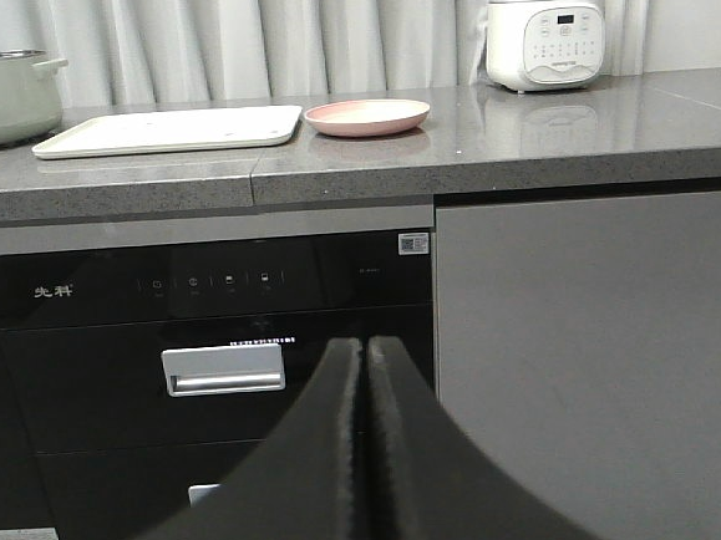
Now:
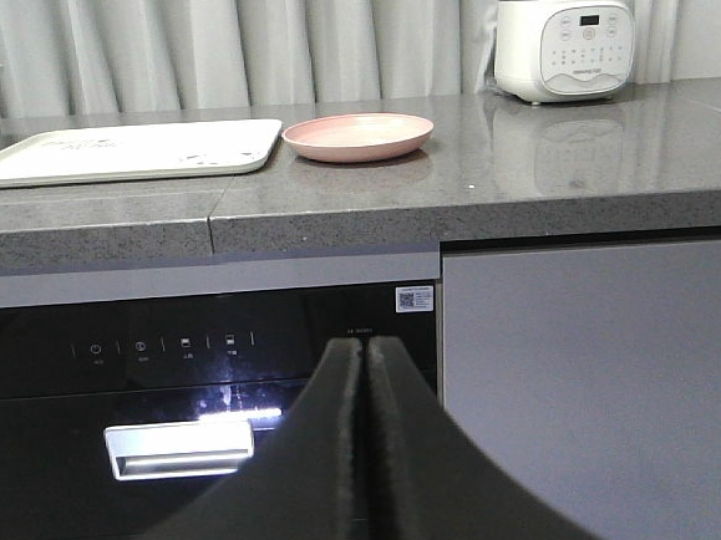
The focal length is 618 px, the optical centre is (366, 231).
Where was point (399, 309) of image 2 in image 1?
[401, 252]
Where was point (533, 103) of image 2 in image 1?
[519, 92]
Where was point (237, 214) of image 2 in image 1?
[272, 172]
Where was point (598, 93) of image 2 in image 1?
[574, 83]
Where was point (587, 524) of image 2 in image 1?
[558, 438]
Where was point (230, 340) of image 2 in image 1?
[265, 277]
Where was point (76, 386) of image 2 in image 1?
[140, 315]
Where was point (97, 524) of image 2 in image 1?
[152, 436]
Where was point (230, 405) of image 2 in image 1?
[265, 332]
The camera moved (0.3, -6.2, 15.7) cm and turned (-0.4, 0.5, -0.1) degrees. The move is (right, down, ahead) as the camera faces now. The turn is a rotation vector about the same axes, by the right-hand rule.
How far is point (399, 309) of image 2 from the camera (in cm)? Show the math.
In image 1: (401, 252)
Lens distortion: small
Corrected for the turn = (401, 252) rotated by (0.4, -0.5, 0.1) degrees = (396, 248)
Parallax in y = 248 - 309 = -61 px
Pixels from centre = 248 - 231 = 17 px
Depth = (focal length * move down - pixels from centre * move ahead) / parallax = (618 * (-6.2) - 17 * 15.7) / (-61) = (-3831.6 - 266.9) / (-61) = -4098.5 / (-61) = 67.2 cm
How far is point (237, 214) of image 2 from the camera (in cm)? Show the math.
In image 1: (272, 172)
Lens distortion: small
Corrected for the turn = (272, 172) rotated by (0.4, -0.5, 0.1) degrees = (267, 167)
Parallax in y = 167 - 214 = -47 px
Pixels from centre = 167 - 231 = -64 px
Depth = (focal length * move down - pixels from centre * move ahead) / parallax = (618 * (-6.2) - (-64) * 15.7) / (-47) = (-3831.6 - (-1004.8)) / (-47) = -2826.8 / (-47) = 60.1 cm
